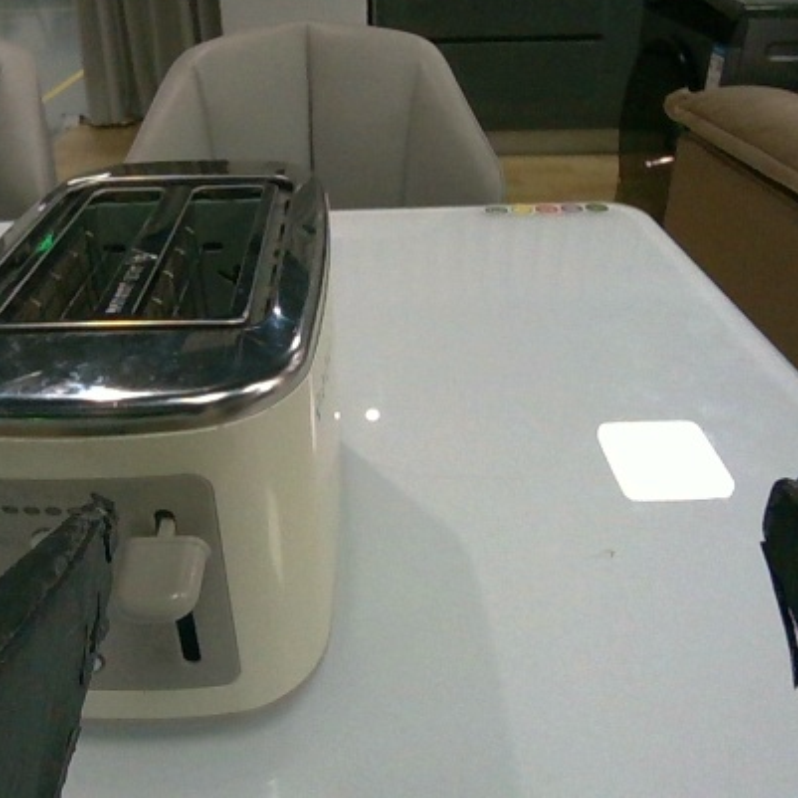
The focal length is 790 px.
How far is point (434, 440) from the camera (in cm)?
52.9
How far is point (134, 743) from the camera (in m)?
0.348
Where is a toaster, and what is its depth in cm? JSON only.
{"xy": [130, 355], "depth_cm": 26.7}
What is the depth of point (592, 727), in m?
0.353
